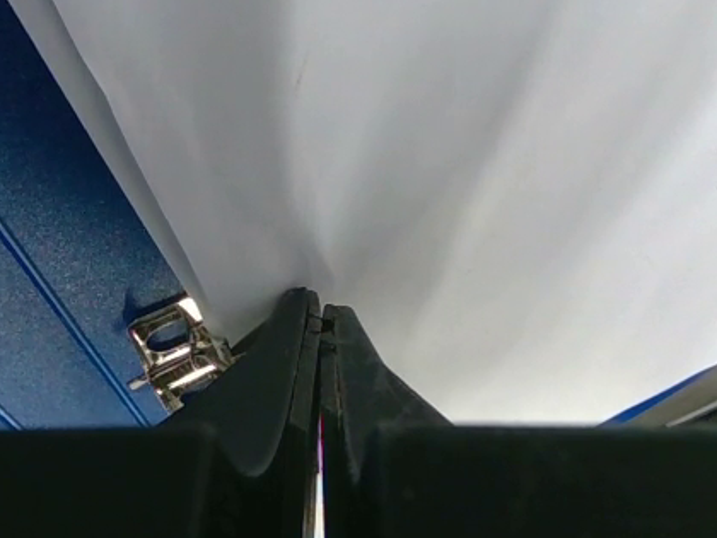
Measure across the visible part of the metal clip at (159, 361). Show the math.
True size ≈ 1.9 cm
Opposite edges: (128, 385), (205, 328)
Size in pixels = √((205 - 128)² + (385 - 328)²) = 96 px
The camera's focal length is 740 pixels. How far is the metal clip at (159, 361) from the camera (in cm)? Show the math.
Depth = focal length · true size / size in pixels = 740 · 1.9 / 96 = 14.6 cm
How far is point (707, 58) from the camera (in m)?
0.171
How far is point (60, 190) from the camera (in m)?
0.106
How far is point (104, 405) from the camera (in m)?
0.146
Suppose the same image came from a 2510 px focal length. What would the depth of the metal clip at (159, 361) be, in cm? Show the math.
Depth = focal length · true size / size in pixels = 2510 · 1.9 / 96 = 49.7 cm
